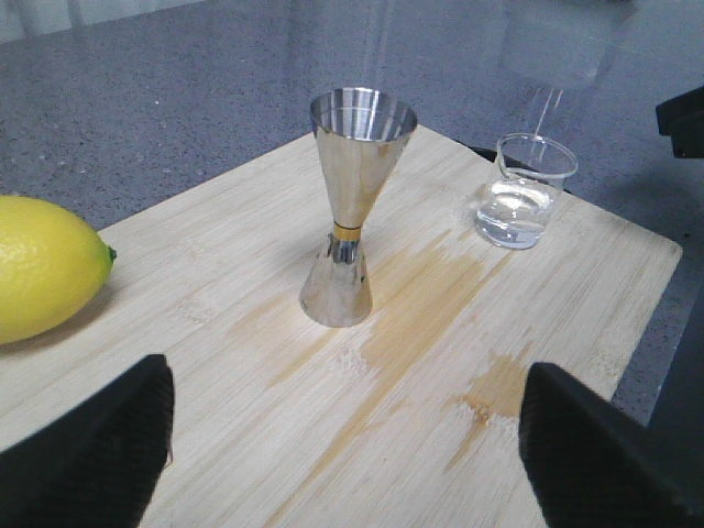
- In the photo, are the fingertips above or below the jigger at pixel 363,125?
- Below.
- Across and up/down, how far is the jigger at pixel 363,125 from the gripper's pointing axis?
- Right by 0.3 in and up by 1.4 in.
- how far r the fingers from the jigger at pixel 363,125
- 6.1 in.
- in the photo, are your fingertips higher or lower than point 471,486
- Higher.
